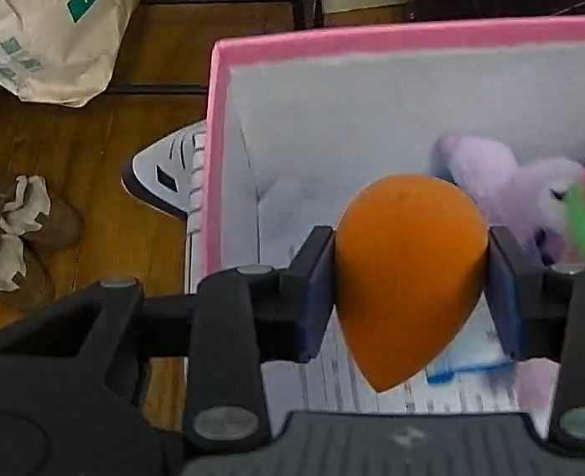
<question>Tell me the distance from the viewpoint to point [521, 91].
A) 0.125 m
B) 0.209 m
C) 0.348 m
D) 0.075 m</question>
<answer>B) 0.209 m</answer>
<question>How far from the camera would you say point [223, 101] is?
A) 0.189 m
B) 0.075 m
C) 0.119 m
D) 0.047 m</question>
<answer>A) 0.189 m</answer>
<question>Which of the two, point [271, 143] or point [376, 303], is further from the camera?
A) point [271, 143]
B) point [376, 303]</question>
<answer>A) point [271, 143]</answer>
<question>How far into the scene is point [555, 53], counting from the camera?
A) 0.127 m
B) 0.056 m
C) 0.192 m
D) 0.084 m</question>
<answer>C) 0.192 m</answer>
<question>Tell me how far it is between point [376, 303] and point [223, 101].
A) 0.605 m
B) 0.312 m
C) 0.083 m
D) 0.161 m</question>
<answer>C) 0.083 m</answer>
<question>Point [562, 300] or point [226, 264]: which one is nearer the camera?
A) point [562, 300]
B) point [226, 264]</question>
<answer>A) point [562, 300]</answer>
